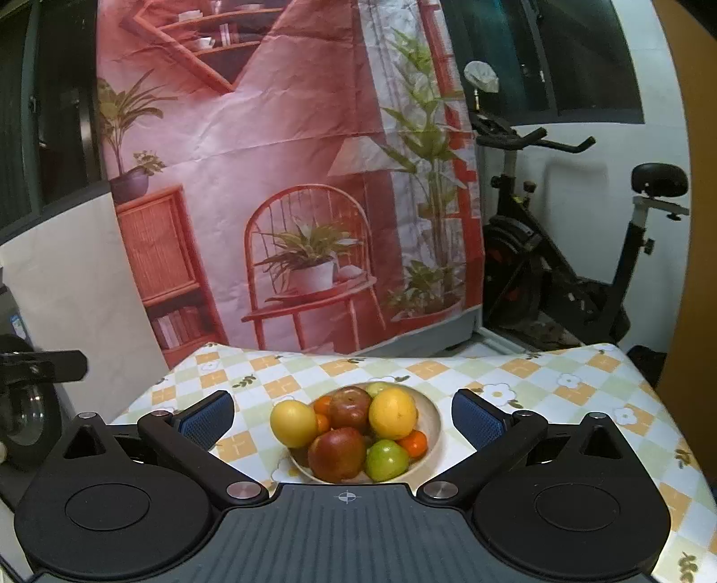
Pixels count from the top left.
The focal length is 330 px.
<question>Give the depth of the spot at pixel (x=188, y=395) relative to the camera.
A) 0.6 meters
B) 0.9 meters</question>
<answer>A)</answer>
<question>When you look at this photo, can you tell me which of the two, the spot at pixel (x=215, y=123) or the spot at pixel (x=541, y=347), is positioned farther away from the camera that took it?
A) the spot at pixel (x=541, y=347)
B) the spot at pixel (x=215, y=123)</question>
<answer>A)</answer>
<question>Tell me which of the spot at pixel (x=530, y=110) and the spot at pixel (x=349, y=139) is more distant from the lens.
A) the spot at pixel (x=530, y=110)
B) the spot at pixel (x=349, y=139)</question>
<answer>A)</answer>
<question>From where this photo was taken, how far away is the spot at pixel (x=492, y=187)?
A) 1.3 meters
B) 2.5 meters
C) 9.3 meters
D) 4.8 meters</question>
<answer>A)</answer>
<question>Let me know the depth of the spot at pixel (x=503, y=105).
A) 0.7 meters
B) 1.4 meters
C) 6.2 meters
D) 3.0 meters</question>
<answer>B)</answer>
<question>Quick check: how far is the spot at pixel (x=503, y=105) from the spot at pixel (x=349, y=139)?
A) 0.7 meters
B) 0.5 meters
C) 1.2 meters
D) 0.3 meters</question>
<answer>C)</answer>
